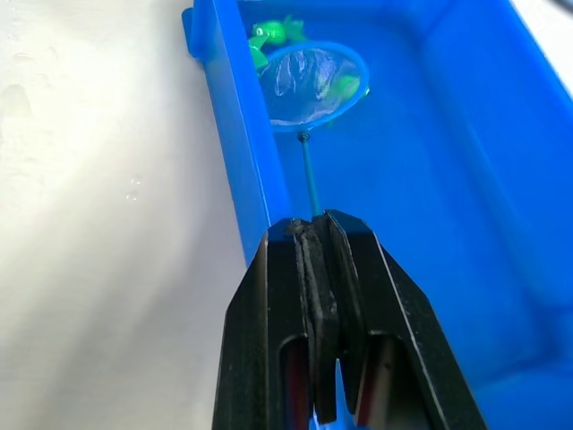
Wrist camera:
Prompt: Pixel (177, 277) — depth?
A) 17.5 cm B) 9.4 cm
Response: A) 17.5 cm

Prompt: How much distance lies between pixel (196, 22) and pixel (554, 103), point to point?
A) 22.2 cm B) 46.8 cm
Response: A) 22.2 cm

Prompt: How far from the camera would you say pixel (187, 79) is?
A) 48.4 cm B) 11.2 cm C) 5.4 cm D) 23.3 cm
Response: D) 23.3 cm

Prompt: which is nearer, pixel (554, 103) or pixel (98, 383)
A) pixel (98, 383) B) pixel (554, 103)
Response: A) pixel (98, 383)

